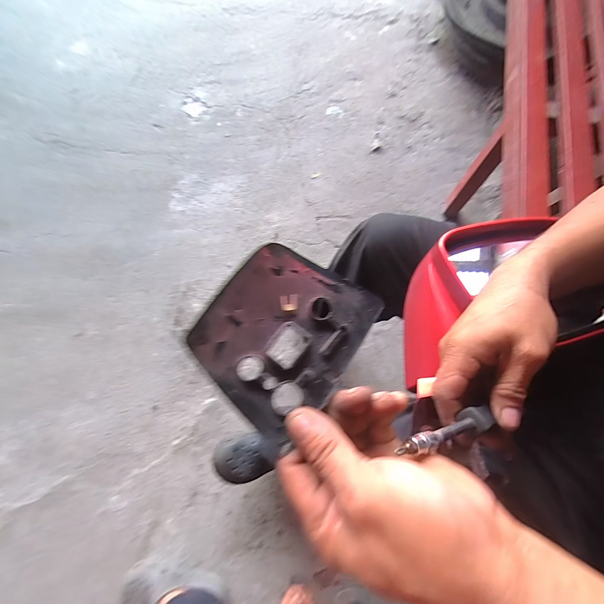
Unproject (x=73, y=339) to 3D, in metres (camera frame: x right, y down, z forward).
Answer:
(-0.784, 0.128, 0.945)

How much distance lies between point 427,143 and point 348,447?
4.598 feet

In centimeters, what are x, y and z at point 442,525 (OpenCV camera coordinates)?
(6.2, 9.9, 12.2)

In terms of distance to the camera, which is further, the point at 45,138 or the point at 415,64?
the point at 415,64

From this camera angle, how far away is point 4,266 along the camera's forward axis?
3.410 ft

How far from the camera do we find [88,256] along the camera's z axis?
105.3 cm

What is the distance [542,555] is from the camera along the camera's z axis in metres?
0.132

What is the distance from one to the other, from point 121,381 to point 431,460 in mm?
998

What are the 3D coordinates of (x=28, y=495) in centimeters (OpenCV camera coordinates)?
(-79.2, 55.9, 79.5)

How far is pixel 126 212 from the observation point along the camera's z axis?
1114mm

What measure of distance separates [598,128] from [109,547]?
1.644m

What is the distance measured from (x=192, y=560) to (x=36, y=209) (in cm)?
139.7

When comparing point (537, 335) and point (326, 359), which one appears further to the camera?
point (537, 335)

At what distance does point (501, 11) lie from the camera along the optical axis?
4.201ft

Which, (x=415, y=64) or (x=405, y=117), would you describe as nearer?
(x=405, y=117)

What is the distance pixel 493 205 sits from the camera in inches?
41.70

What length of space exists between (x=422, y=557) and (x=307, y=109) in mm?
1545

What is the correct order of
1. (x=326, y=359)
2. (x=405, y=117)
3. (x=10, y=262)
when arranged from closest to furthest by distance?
(x=326, y=359)
(x=10, y=262)
(x=405, y=117)

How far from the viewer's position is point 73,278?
1009mm

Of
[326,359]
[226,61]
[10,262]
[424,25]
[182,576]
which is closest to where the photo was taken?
[326,359]

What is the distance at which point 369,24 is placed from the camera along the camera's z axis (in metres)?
1.650

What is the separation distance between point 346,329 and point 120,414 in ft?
3.123

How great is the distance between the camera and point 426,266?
1.215 ft
